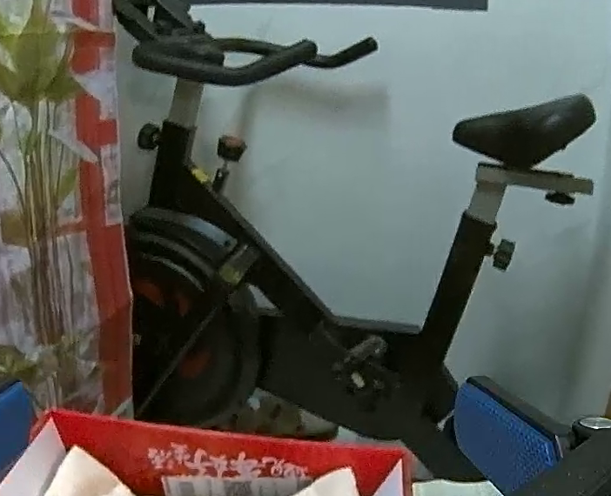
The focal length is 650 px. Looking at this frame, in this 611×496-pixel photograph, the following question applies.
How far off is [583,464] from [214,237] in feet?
3.927

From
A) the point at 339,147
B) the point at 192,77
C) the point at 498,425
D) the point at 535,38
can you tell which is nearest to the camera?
the point at 498,425

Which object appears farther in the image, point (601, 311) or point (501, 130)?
point (601, 311)

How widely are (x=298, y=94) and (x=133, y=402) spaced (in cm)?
78.8

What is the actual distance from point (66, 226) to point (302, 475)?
2.277 feet

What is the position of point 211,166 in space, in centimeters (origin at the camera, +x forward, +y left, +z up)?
(127.8, 18.7, 16.2)

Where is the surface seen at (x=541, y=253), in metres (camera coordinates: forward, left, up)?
(1.354, -0.516, -0.014)

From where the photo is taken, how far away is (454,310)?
1.141 m

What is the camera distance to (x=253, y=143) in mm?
1484

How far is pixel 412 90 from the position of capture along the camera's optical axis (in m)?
1.343

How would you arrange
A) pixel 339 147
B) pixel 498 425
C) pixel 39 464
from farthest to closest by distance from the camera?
pixel 339 147, pixel 39 464, pixel 498 425

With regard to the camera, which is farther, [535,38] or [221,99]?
[221,99]

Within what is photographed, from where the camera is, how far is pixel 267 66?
0.907 m

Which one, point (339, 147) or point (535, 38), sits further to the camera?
point (339, 147)

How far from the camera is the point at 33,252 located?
97.0 cm

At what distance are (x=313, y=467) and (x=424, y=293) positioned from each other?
976 mm

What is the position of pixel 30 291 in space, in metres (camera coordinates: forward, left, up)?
(0.978, 0.439, -0.071)

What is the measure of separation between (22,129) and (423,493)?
0.752m

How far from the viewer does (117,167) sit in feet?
3.762

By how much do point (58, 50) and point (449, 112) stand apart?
0.794 metres

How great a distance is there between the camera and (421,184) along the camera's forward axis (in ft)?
4.562

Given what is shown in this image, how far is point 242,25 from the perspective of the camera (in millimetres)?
1424

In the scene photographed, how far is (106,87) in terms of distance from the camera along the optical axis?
1078 mm
